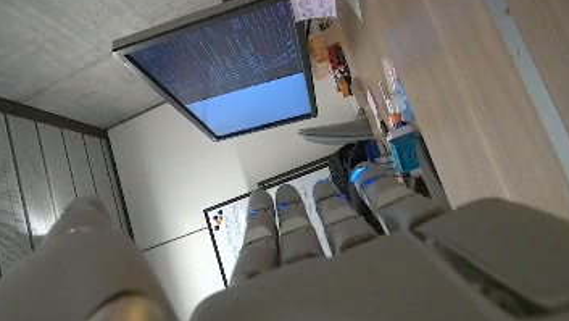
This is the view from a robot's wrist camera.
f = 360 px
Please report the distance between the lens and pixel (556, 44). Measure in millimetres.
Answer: Approximately 222 millimetres.
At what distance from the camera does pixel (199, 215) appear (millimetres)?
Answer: Depth: 2296 millimetres.
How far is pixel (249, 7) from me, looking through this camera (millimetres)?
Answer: Looks like 643 millimetres.
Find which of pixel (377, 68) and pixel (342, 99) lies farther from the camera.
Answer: I think pixel (342, 99).
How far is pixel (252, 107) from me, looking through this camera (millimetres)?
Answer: Roughly 1050 millimetres from the viewpoint.
